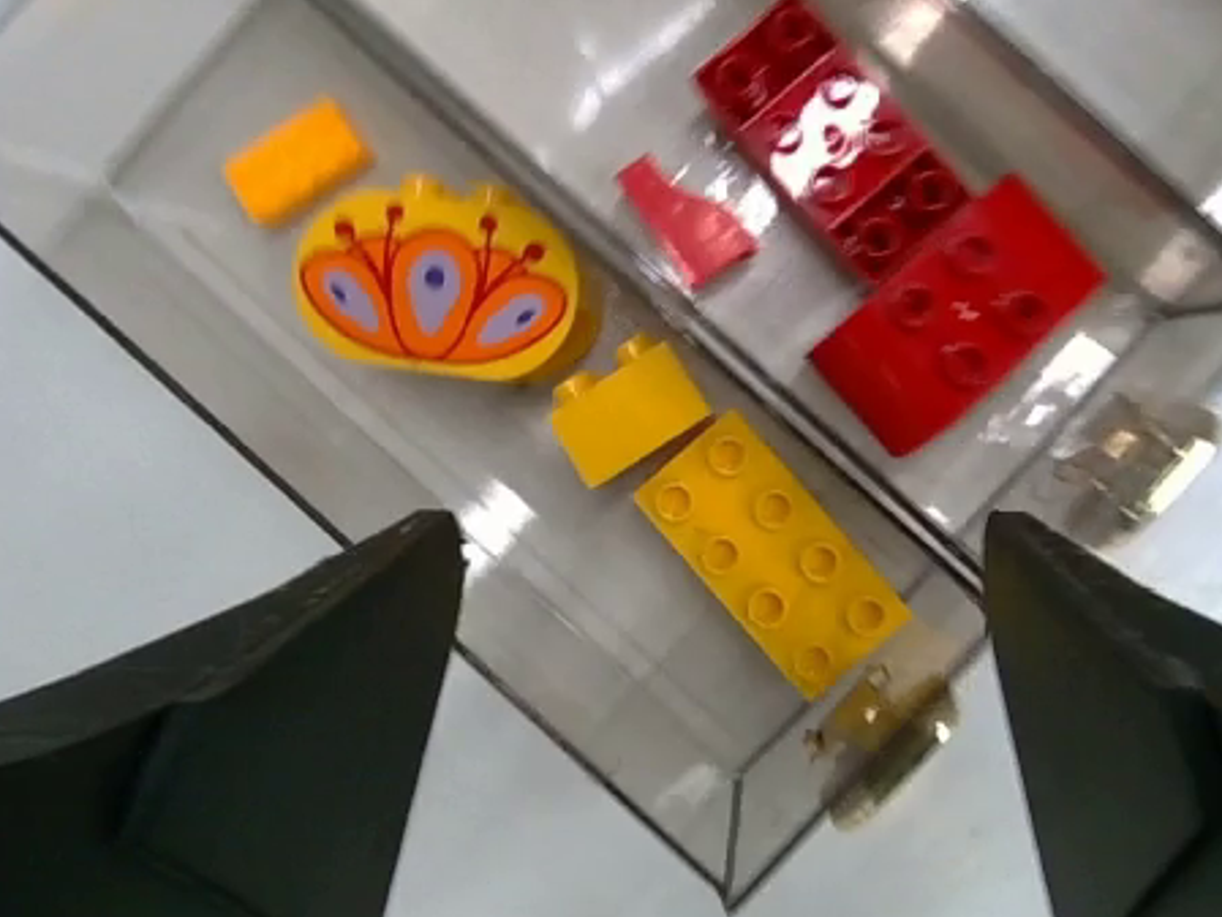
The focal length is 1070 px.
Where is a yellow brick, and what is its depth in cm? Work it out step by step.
Position in the image: (728, 504)
Endpoints: (682, 453), (861, 658)
Apparent size = √((861 − 682)² + (658 − 453)²) = 272 px
Real size ≈ 6.3 cm
Distance from the camera = focal length × real size / apparent size = 1070 × 6.3 / 272 = 24.8 cm
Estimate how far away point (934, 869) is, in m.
0.268
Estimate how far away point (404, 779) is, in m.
0.129
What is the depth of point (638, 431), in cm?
23.4
